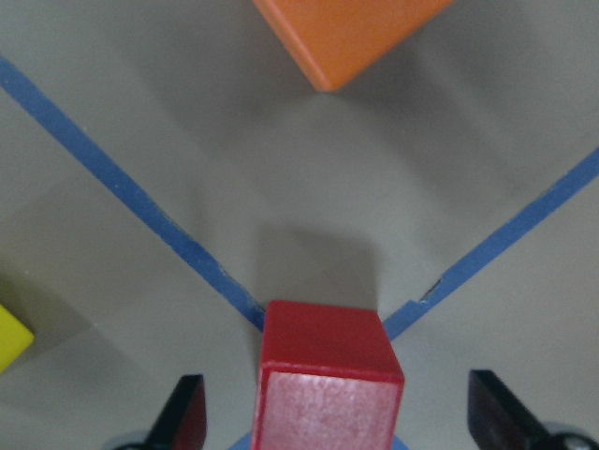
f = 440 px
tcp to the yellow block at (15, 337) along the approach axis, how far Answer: 23mm
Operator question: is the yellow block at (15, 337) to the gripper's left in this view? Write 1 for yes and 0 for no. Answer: 1
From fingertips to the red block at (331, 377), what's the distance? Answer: 17mm
